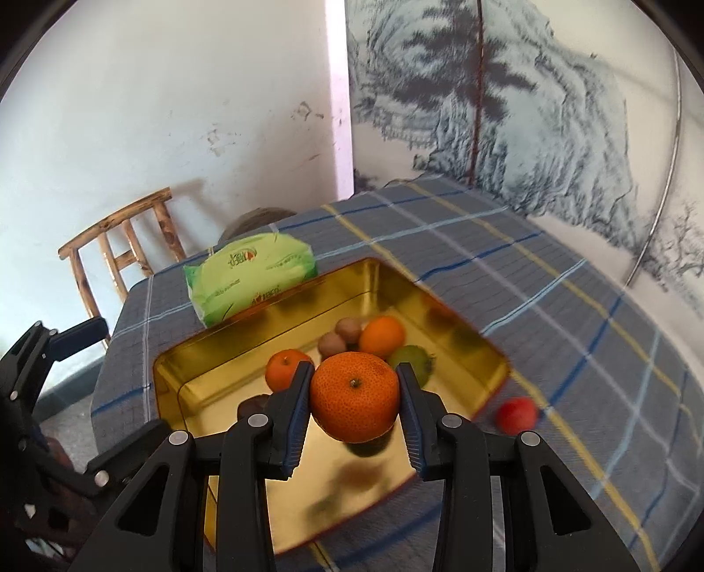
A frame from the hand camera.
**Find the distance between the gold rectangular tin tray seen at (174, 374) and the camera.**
Close to 19.6 centimeters.

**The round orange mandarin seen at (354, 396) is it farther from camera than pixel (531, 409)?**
Nope.

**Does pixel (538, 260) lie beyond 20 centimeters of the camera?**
Yep.

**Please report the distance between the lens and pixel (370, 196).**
Roughly 51.8 centimeters from the viewpoint.

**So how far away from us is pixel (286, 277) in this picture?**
Pixel (286, 277) sits about 26.8 centimeters away.

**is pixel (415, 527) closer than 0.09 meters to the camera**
Nope.

